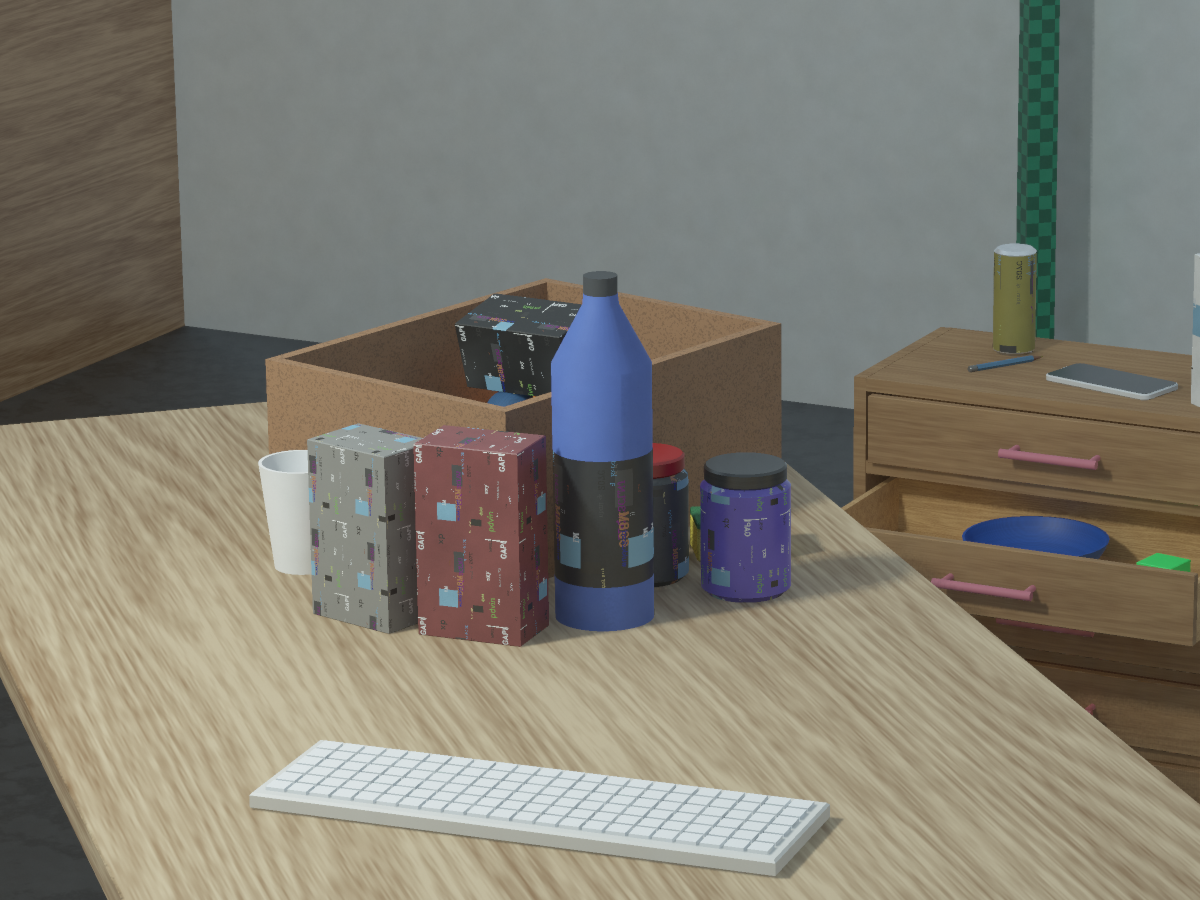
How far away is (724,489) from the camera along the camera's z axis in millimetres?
3770

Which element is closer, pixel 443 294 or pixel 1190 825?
pixel 1190 825

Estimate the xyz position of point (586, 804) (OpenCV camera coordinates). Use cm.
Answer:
(-1.0, 27.3, 326.7)

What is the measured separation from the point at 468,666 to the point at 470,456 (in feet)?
0.593

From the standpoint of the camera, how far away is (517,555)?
3.661 m

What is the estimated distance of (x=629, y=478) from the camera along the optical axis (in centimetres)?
369.0

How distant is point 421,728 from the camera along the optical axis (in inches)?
137.31

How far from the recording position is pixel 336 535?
12.260 feet

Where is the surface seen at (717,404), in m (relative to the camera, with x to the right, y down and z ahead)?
(0.111, -0.043, 4.019)

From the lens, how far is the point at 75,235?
289.82 inches

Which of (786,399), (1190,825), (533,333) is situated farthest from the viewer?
(786,399)

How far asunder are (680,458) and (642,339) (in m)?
0.375

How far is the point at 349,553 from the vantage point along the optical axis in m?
3.731

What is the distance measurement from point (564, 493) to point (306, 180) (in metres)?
3.865

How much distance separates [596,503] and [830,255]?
340.6 cm

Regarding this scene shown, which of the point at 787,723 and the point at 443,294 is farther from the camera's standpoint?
the point at 443,294

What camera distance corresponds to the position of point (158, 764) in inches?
134.40

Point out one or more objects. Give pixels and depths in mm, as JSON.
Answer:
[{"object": "jar", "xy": [745, 527], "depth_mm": 3769}, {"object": "bottle", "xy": [602, 467], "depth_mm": 3681}]
